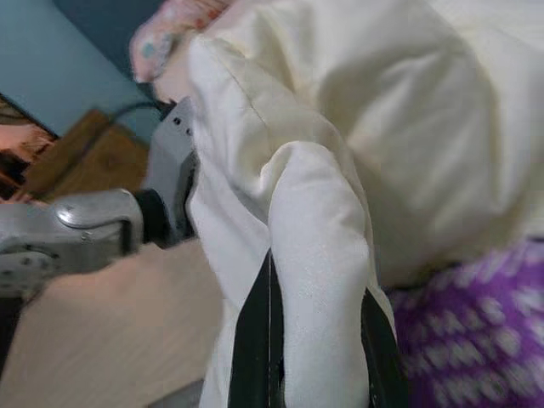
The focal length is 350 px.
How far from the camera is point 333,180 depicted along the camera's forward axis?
8.0 cm

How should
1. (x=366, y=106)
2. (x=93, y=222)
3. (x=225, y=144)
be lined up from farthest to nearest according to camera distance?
(x=93, y=222)
(x=366, y=106)
(x=225, y=144)

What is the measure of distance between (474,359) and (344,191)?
12.3 centimetres

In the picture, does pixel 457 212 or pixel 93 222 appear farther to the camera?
pixel 93 222

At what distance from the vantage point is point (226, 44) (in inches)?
5.30

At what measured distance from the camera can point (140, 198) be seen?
0.292 meters

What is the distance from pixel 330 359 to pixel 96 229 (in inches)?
9.96

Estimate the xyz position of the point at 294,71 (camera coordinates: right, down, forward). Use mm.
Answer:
(9, -51, 139)

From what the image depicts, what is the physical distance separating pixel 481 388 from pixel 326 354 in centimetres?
12.4

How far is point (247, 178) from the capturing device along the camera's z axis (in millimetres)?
99

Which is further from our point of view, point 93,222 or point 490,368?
point 93,222

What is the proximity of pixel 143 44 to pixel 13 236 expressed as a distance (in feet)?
3.136

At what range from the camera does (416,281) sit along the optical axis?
0.186 metres

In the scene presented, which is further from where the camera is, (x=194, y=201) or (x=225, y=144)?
(x=194, y=201)

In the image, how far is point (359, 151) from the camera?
143 mm

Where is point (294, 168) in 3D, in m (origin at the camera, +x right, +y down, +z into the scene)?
(0.005, -0.007, 0.084)

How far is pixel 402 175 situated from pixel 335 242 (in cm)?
10.8

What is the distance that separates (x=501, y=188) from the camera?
0.167 meters

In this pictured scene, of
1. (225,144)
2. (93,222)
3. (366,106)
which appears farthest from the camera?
(93,222)

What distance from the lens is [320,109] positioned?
0.137 metres

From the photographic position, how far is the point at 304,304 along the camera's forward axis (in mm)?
66

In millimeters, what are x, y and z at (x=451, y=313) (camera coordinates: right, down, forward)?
(85, 55, 164)

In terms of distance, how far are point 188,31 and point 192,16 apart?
0.139 ft
